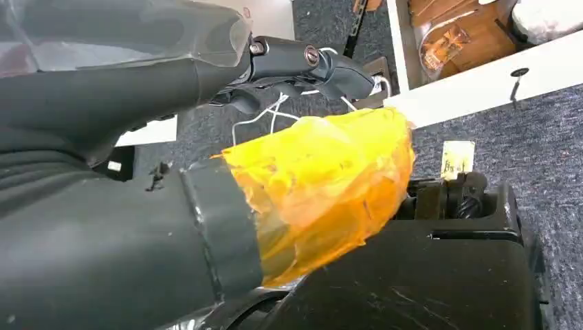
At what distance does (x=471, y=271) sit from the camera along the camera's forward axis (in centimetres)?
11.8

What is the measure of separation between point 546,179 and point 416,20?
1.338 ft

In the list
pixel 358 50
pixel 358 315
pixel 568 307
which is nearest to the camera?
pixel 358 315

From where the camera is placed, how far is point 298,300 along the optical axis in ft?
0.44

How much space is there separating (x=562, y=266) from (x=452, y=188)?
42.4cm

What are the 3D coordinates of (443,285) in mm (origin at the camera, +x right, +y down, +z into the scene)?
(58, 47, 115)

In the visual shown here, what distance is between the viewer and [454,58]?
0.58 meters

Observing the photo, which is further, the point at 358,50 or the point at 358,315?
the point at 358,50

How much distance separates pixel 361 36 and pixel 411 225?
2.356 ft

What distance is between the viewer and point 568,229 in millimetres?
459

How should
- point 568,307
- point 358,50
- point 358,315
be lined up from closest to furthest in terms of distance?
1. point 358,315
2. point 568,307
3. point 358,50

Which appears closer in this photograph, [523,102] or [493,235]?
[493,235]

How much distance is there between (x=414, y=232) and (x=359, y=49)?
703 mm

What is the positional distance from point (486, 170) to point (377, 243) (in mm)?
496

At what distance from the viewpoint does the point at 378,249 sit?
0.15 m

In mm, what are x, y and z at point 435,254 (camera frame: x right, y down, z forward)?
(65, 41, 137)

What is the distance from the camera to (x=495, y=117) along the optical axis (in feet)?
1.81

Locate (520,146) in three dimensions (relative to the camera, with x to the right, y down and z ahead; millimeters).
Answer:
(397, -36, 518)

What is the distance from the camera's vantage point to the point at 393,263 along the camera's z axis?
139 mm

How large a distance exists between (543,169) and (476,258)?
501 millimetres

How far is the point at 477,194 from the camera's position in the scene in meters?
0.20

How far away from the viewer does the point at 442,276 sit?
0.395 ft

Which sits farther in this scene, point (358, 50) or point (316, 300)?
point (358, 50)
